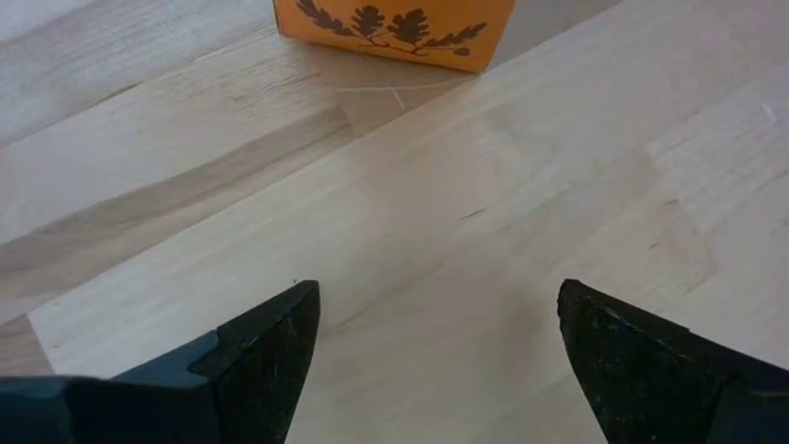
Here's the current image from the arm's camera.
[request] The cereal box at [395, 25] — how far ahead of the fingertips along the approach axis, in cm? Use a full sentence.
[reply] The axial distance from the jaws to the cereal box at [395, 25] is 3.1 centimetres.
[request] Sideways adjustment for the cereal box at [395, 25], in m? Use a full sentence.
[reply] I need to move sideways to line up with the cereal box at [395, 25], and the move is 0.011 metres left.
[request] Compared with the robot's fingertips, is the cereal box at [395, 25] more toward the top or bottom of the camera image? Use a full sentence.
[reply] The cereal box at [395, 25] is closer to the top edge than the robot's fingertips.
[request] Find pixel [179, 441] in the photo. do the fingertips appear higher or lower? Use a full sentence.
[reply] In the photo, the fingertips appear higher than pixel [179, 441].
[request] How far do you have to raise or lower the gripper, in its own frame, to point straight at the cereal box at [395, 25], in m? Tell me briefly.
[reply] It's 0.071 metres up.
